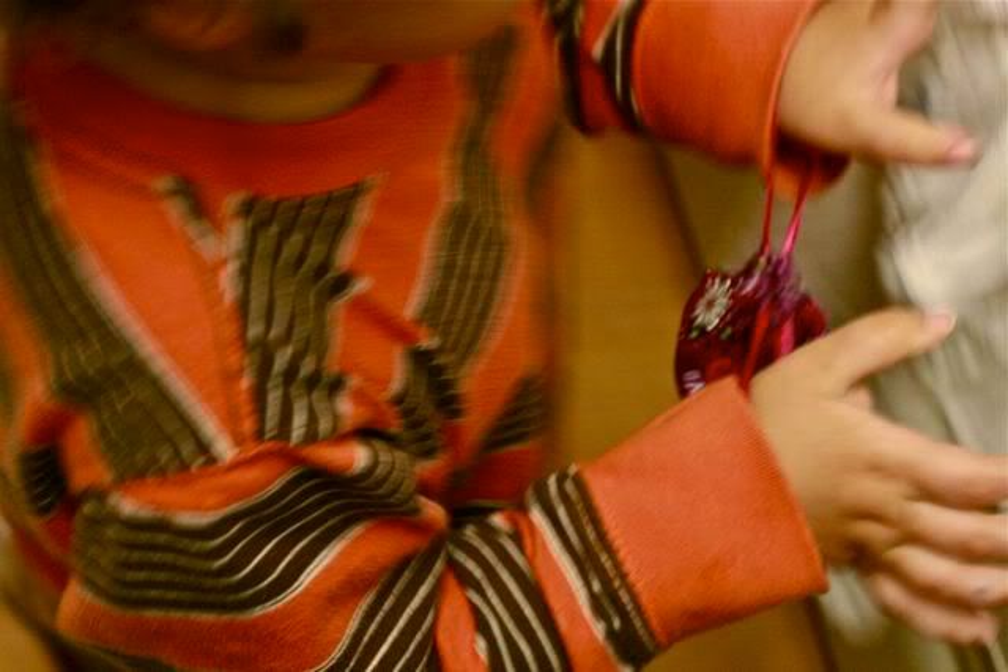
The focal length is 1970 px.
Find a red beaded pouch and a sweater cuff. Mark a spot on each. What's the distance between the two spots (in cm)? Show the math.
Red beaded pouch: pixel (747, 313), depth ≈ 64.7 cm
Sweater cuff: pixel (704, 516), depth ≈ 62.3 cm
Difference in the image plane ≈ 6.7 cm
Depth difference = 64.7 − 62.3 = 2.4 cm
Distance = √(difference in the image plane² + depth difference²) = √(6.7² + 2.4²) = 7.1 cm
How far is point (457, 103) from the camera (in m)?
0.681
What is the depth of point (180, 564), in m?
0.593
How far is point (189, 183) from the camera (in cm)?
59.4
